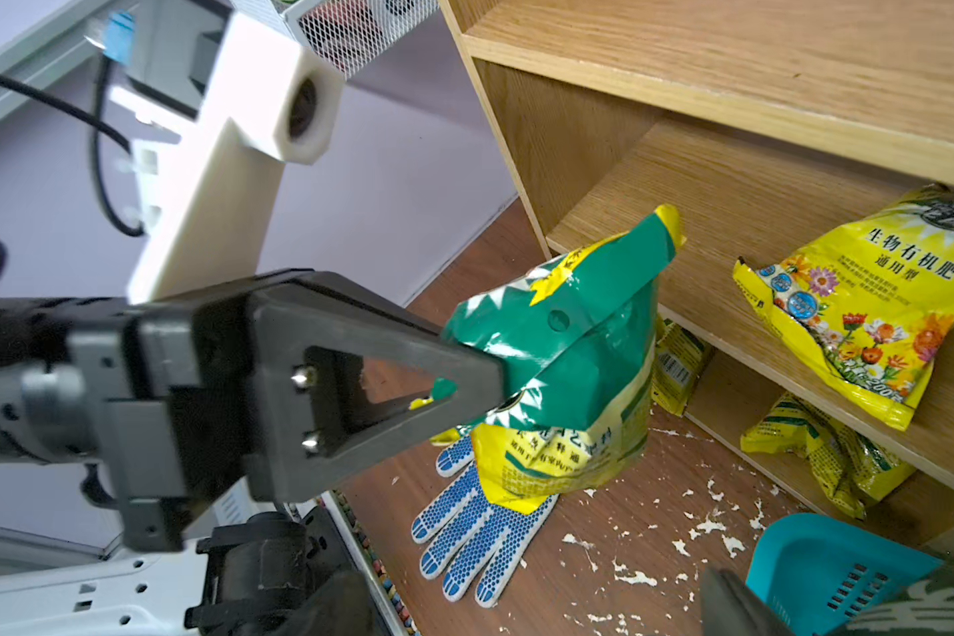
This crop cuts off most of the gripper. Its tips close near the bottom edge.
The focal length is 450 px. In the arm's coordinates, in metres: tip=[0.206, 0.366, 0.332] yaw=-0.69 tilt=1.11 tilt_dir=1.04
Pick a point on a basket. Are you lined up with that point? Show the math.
Basket: at (825, 568)
Spot straight below the gripper: (536, 606)
Error right in the image ≈ 0.112 m
Error up in the image ≈ 0.043 m
Image right, in the arm's axes = (cos(yaw), sin(yaw)) = (cos(-0.69), sin(-0.69)) = (0.771, -0.637)
Image up, in the arm's axes = (-sin(yaw), cos(yaw)) = (0.637, 0.771)
Move = error right * image right + error up * image up = 0.112 * (0.771, -0.637) + 0.043 * (0.637, 0.771) = (0.114, -0.038) m
Goal = tip + move = (0.206, 0.366) + (0.114, -0.038) = (0.320, 0.328) m
Distance to move = sqrt(0.114^2 + (-0.038)^2) = 0.120 m
Lined up (within 0.02 m)? 0.120 >= 0.02, so no
